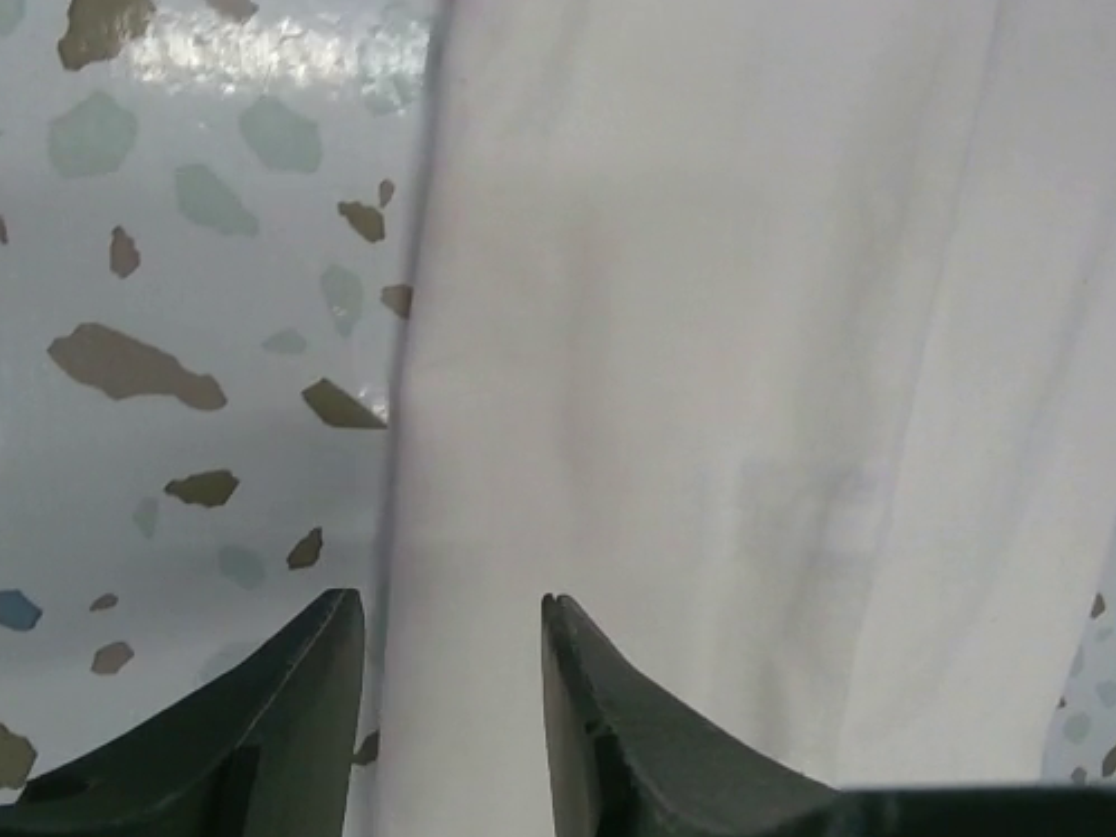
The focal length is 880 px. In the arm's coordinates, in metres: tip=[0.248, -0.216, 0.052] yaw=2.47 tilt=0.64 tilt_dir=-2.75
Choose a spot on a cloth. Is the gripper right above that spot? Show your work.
Cloth: at (808, 256)
Where the gripper would land: (386, 524)
Gap right in the picture ~ 0.105 m
Gap up in the picture ~ 0.056 m
Picture right, in the arm's axes = (cos(yaw), sin(yaw)) = (cos(2.47), sin(2.47)) = (-0.783, 0.622)
Picture up, in the arm's axes = (-sin(yaw), cos(yaw)) = (-0.622, -0.783)
Move = gap right * picture right + gap up * picture up = 0.105 * (-0.783, 0.622) + 0.056 * (-0.622, -0.783) = (-0.117, 0.021) m
Target = tip + move = (0.248, -0.216) + (-0.117, 0.021) = (0.131, -0.195) m
Length of the move = sqrt((-0.117)**2 + 0.021**2) = 0.119 m
Lined up (within 0.02 m)? 0.119 >= 0.02, so no
